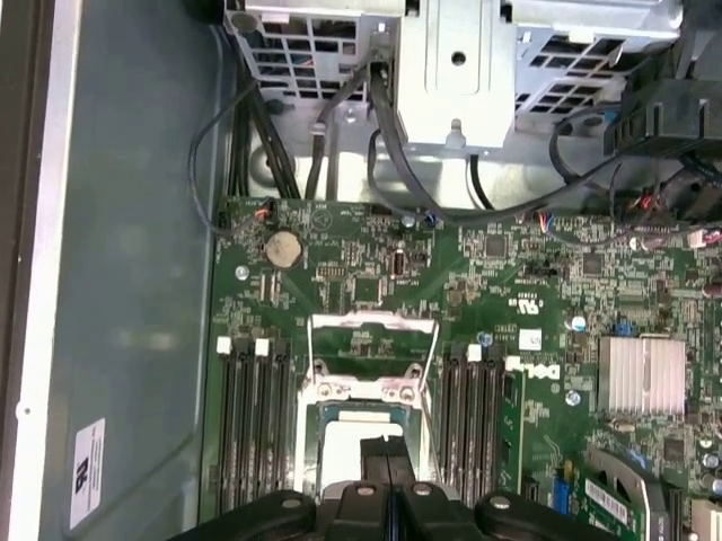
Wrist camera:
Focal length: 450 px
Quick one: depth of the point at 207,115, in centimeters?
23.9cm
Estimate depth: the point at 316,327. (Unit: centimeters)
25.0cm
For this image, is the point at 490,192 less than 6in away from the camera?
no
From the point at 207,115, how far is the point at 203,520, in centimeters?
22.4cm
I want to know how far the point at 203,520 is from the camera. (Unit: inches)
9.8in
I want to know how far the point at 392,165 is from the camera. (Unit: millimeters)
276mm
